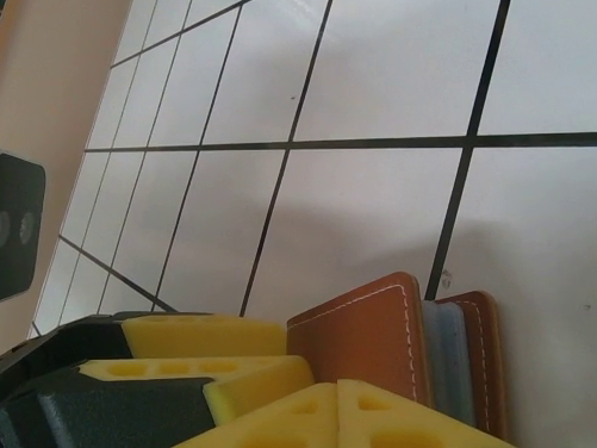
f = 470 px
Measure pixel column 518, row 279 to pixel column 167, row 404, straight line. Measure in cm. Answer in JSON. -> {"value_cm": 9.4}
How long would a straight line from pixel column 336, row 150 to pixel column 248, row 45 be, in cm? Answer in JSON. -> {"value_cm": 12.8}
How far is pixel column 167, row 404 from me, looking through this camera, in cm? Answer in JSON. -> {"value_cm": 10.9}
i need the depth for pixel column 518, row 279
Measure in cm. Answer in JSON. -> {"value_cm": 12.2}
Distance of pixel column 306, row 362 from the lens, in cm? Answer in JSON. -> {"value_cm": 14.4}
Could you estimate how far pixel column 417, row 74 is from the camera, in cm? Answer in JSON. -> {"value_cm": 17.1}
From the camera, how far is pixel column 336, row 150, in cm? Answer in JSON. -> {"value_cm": 19.7}
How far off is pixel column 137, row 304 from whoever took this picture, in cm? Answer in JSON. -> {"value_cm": 32.0}
